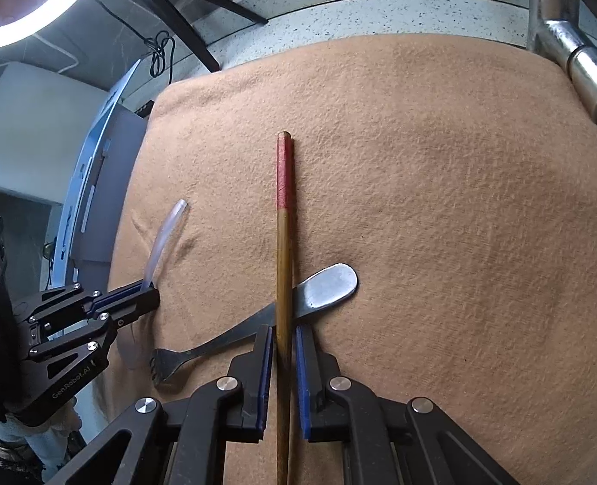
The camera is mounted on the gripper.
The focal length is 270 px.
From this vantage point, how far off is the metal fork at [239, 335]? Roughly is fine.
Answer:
13 centimetres.
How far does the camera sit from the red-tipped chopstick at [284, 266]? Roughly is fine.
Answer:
12 centimetres.
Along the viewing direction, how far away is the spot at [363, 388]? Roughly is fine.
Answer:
8 centimetres.
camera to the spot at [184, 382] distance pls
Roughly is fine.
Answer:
15 centimetres.
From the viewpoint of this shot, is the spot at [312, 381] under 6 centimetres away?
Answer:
No.
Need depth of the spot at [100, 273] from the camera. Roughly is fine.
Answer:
23 centimetres.
